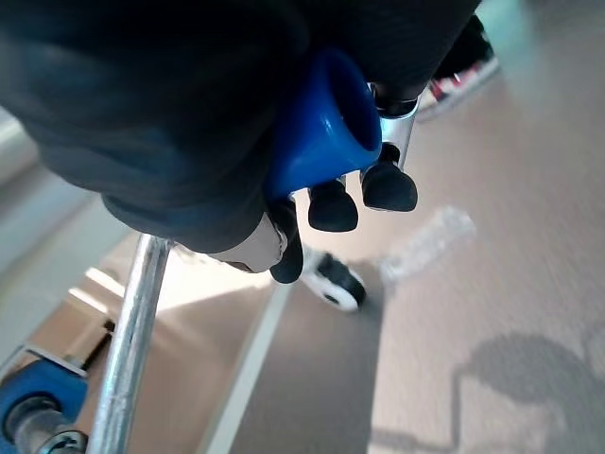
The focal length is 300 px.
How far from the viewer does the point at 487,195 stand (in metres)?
0.49

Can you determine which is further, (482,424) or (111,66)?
(482,424)

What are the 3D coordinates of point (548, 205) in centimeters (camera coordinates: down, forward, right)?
(-5.0, 42.4, 36.7)

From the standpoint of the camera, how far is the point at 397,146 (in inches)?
5.57

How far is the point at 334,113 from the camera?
0.08 meters

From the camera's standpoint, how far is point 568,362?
0.33 metres

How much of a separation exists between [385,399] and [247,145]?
461 millimetres

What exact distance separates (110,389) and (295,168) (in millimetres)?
153

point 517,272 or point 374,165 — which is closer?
point 374,165

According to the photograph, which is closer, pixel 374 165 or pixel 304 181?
pixel 304 181

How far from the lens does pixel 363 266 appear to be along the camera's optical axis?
1.854 feet

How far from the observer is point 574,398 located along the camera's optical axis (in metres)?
0.31

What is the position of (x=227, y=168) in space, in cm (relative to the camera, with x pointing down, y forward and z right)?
(-1.7, 6.9, -1.4)

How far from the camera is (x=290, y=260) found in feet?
0.46

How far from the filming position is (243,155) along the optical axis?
72mm

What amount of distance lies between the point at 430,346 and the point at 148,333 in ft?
1.29

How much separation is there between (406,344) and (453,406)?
93mm

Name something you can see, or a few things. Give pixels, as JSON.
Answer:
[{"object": "blue handle", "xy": [325, 131]}, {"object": "metal rod", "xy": [128, 350]}, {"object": "bed castor", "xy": [335, 285]}]
